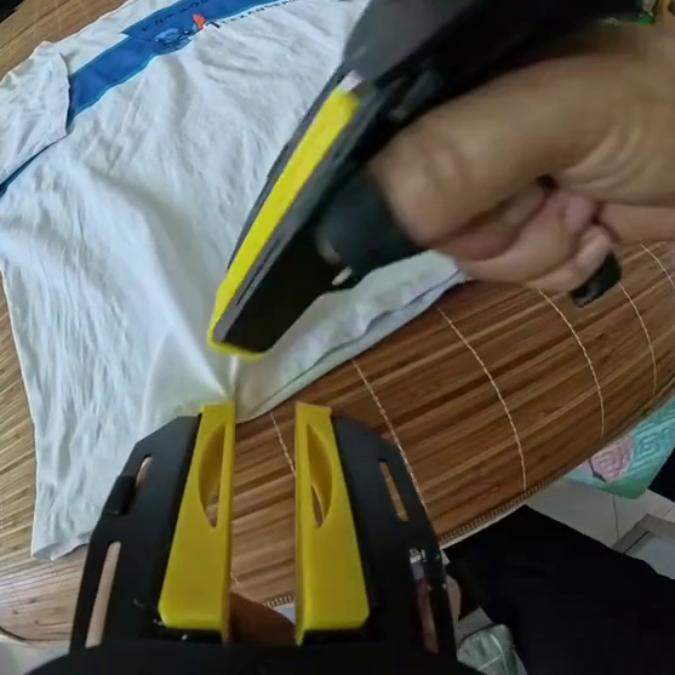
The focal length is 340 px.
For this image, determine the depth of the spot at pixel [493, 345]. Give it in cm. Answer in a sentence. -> The spot at pixel [493, 345] appears at a camera distance of 20.5 cm.
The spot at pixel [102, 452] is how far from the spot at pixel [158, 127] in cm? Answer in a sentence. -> The distance from the spot at pixel [158, 127] to the spot at pixel [102, 452] is 30.4 cm.
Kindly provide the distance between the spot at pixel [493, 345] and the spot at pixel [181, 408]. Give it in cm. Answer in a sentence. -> The spot at pixel [493, 345] and the spot at pixel [181, 408] are 19.6 cm apart.
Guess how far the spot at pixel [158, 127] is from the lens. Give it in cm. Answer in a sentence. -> The depth of the spot at pixel [158, 127] is 27.9 cm.
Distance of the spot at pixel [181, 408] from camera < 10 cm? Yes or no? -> No.
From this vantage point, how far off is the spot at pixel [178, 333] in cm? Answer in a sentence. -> From where the picture was taken, the spot at pixel [178, 333] is about 21.9 cm away.
